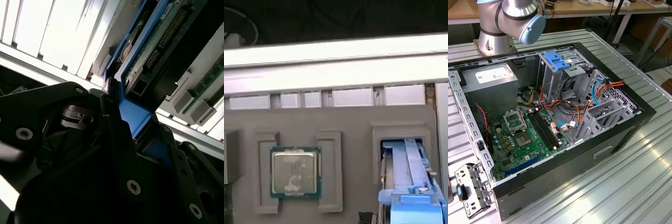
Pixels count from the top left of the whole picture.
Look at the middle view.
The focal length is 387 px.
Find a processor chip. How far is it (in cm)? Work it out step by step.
Position in the image: (294, 172)
Endpoints: (295, 148), (295, 197)
Apparent span = 197 - 148 = 49 px
Actual span ≈ 3.5 cm
Distance from the camera = focal length × actual span / apparent span = 387 × 3.5 / 49 = 27.6 cm
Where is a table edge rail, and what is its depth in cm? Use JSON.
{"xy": [390, 60], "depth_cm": 30.0}
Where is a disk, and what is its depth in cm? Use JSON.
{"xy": [406, 169], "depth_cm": 19.1}
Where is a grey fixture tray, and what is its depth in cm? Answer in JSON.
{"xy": [343, 124], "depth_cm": 29.2}
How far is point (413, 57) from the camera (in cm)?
30.0
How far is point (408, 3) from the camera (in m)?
1.124
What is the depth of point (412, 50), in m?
0.298
